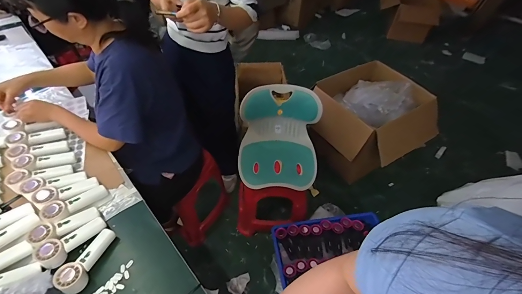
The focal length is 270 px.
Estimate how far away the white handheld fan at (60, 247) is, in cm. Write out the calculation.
Endpoints: (41, 265), (100, 217)
Physical span ≈ 19.2 cm
Span in pixels = √((100 − 41)² + (265 − 217)²) = 76 px
Distance from the camera = focal length × physical span / span in pixels = 270 × 19.2 / 76 = 68.2 cm
